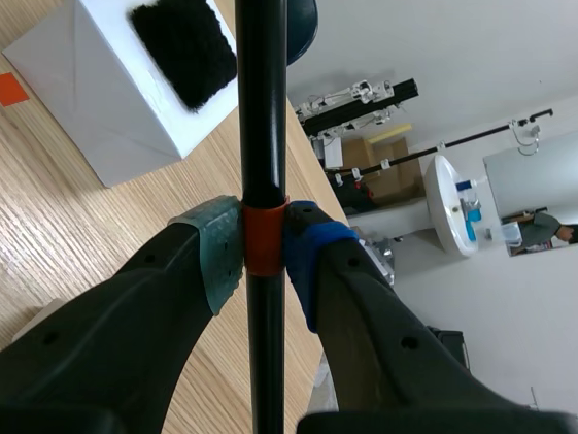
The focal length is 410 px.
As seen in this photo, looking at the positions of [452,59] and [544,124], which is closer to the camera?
[452,59]

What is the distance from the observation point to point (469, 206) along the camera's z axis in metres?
2.351

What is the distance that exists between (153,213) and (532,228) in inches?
95.48

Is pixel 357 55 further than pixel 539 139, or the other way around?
pixel 539 139

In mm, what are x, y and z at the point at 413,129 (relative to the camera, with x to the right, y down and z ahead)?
(764, -537, 2429)

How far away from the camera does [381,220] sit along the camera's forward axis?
2394 millimetres

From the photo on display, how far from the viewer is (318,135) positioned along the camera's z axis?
2.157 m

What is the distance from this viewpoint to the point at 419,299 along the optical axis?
248.2 cm

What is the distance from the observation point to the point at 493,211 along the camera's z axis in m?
2.343

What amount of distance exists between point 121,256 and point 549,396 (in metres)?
2.476

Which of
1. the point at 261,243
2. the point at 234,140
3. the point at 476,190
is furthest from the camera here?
the point at 476,190

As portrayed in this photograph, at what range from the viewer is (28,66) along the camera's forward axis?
26.1cm

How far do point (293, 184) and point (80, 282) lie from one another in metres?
0.342

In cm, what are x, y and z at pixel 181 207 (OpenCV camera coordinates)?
(-9.8, -0.9, 37.3)

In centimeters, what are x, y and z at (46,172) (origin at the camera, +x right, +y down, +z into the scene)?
(-16.2, -3.0, 27.2)

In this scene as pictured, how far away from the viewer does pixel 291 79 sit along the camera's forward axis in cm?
189.3

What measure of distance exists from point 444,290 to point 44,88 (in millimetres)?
2474

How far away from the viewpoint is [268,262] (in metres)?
0.126

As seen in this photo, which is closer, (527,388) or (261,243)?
(261,243)

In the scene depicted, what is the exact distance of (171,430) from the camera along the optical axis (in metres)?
0.313

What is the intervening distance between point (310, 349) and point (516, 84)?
2.140 m

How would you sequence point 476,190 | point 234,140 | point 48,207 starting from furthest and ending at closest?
point 476,190 > point 234,140 > point 48,207

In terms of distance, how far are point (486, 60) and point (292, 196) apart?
1.760 metres
